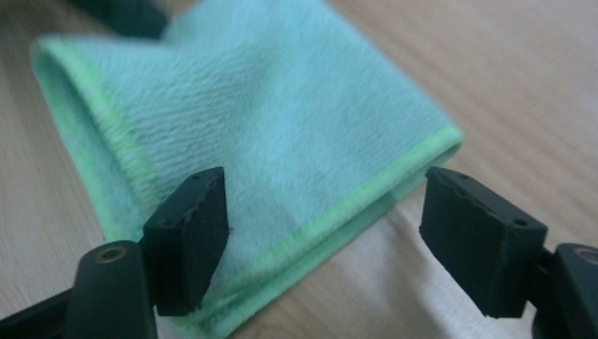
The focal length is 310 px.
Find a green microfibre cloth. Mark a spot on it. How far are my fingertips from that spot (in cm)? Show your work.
Where the fingertips would meet: pixel (322, 192), depth ≈ 11.2 cm
Green microfibre cloth: pixel (263, 93), depth ≈ 11.2 cm
Forward = object depth − fingertip depth = 11.2 − 11.2 = 0.0 cm
Right of the fingertips ≈ -2.2 cm
Down from the fingertips ≈ -3.6 cm
Straight-line distance = √(forward² + right² + down²) = √(0.0² + (-2.2)² + (-3.6)²) = 4.2 cm
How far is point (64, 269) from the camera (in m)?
0.12
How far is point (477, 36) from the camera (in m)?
0.16
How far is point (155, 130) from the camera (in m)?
0.09
